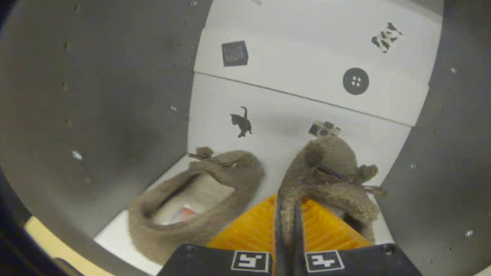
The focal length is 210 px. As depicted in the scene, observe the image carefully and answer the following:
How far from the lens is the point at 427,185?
0.173 meters

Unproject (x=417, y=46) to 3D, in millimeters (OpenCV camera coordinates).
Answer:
(237, -144, 181)

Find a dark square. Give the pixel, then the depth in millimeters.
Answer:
(234, 53), 257 millimeters

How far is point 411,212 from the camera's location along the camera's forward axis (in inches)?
7.30

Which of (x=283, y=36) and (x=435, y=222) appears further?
(x=283, y=36)

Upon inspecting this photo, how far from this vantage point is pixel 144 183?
26.6 cm

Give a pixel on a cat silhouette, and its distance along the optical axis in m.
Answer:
(242, 122), 0.300 m

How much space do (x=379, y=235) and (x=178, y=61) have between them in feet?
1.315

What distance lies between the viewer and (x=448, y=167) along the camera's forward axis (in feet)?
0.459

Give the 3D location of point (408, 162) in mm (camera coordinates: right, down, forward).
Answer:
(231, 51, 227)

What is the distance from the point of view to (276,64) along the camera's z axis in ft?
0.818

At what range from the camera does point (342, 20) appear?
200 millimetres

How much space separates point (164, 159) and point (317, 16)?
1.062 ft

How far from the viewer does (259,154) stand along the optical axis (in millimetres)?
315

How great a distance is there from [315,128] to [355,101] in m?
0.071

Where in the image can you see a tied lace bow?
(326, 173)

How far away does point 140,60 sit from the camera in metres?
0.179

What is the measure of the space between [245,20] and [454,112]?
30.7cm

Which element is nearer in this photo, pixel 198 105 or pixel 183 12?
pixel 183 12

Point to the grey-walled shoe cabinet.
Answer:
(94, 74)

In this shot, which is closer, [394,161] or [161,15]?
[161,15]
